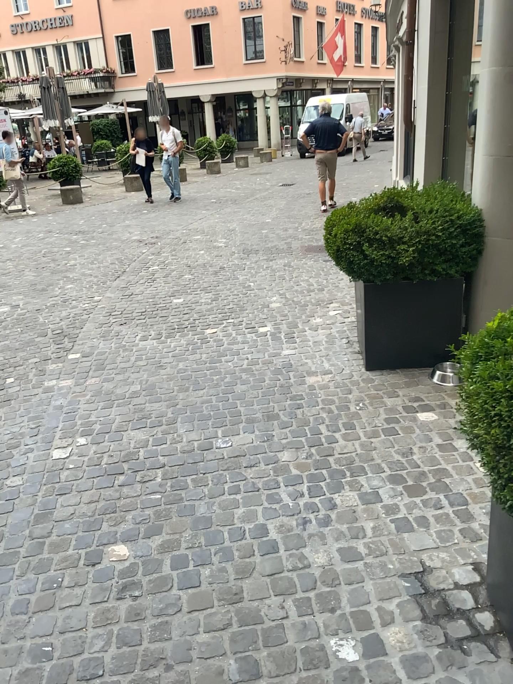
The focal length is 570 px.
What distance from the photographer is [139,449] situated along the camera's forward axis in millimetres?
3057

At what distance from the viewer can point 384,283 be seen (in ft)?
11.6

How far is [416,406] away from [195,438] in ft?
4.11

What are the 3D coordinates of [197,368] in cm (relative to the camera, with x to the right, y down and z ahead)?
(-41, 24, 401)

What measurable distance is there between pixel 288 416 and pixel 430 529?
3.75 ft

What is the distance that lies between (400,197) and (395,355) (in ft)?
3.27

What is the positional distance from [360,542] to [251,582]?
0.46 meters

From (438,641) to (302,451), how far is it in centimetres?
122

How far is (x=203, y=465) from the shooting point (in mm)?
2854

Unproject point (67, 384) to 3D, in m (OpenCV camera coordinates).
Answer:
(-1.32, 0.35, 3.98)

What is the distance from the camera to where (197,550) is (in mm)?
2266

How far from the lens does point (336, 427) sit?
121 inches

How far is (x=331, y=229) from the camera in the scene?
3.57 metres

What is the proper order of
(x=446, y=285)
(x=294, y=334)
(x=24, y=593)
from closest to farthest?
(x=24, y=593) < (x=446, y=285) < (x=294, y=334)

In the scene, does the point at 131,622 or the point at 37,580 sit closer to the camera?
the point at 131,622

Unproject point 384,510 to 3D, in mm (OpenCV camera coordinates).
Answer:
(544, 740, 2398)

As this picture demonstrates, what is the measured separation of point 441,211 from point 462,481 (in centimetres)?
160

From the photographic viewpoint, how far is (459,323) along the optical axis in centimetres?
358

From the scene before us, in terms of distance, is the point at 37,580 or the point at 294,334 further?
the point at 294,334

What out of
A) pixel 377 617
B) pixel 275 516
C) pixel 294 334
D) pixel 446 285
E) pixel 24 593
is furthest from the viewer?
pixel 294 334

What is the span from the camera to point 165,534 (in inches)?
93.6

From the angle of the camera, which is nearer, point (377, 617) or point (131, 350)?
point (377, 617)

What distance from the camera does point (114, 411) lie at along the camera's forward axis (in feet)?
11.5
